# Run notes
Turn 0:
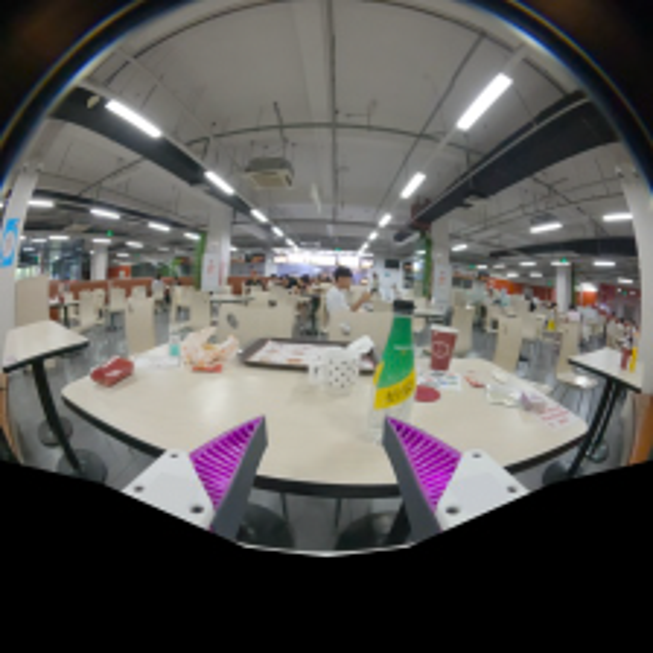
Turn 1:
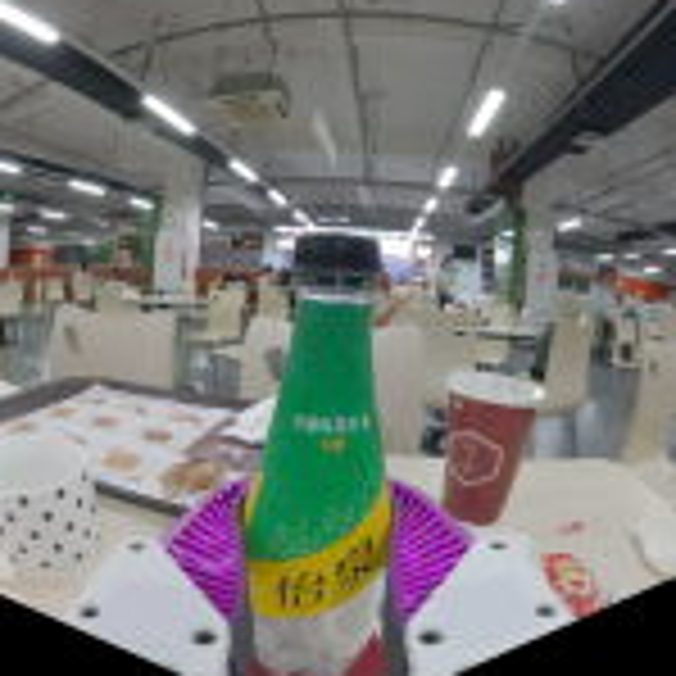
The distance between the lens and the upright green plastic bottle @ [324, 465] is 0.1 m.
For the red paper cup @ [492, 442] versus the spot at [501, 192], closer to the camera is the red paper cup @ [492, 442].
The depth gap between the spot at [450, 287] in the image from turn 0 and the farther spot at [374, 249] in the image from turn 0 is 1.1 m.
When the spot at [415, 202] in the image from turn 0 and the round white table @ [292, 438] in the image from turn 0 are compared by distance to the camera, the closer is the round white table @ [292, 438] in the image from turn 0.
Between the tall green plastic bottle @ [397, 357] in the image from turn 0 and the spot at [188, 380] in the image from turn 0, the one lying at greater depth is the spot at [188, 380] in the image from turn 0.
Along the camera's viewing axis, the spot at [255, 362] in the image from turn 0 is 0.7 m out.
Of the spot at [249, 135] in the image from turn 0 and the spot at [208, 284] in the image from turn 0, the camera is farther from the spot at [208, 284] in the image from turn 0.
